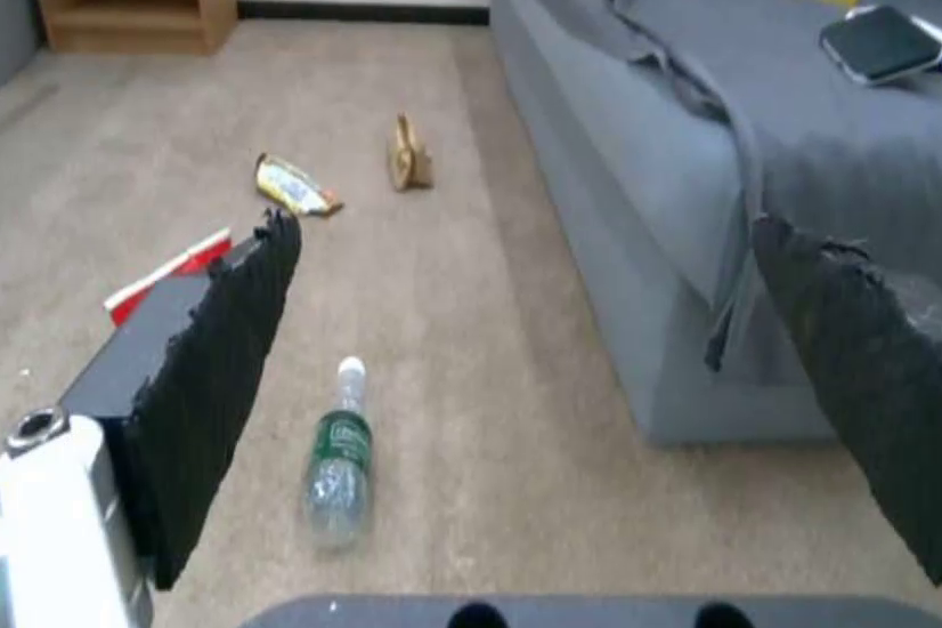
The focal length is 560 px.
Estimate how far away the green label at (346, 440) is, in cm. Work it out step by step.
Physical size ≈ 5.5 cm
Edge pixels: (316, 434), (370, 445)
Apparent size = sqrt((370 - 316)^2 + (445 - 434)^2) = 55 px
Depth = focal length * physical size / apparent size = 560 * 5.5 / 55 = 56.0 cm
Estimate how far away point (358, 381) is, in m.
0.650
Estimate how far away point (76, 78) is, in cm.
135.3
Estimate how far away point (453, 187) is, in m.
1.076
